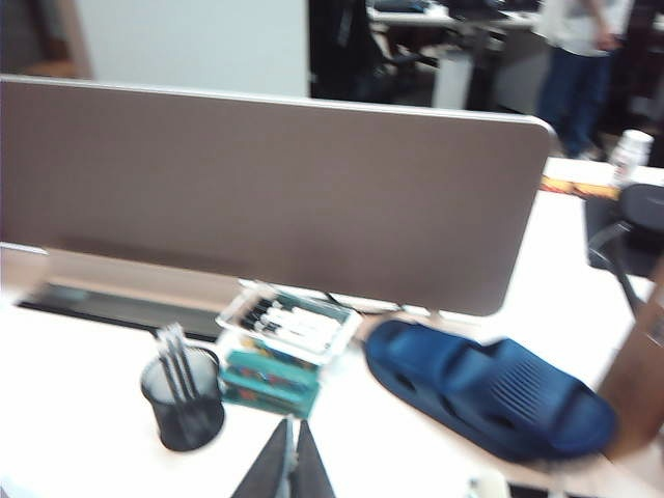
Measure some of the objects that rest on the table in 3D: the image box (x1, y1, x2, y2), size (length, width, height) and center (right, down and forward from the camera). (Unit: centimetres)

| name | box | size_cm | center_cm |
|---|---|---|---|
| blue slipper | [365, 321, 615, 462] | [30.4, 9.4, 11.6] | [17.5, 16.7, 59.3] |
| black mesh pen holder | [141, 348, 225, 451] | [8.6, 7.4, 9.4] | [-17.5, 18.9, 58.3] |

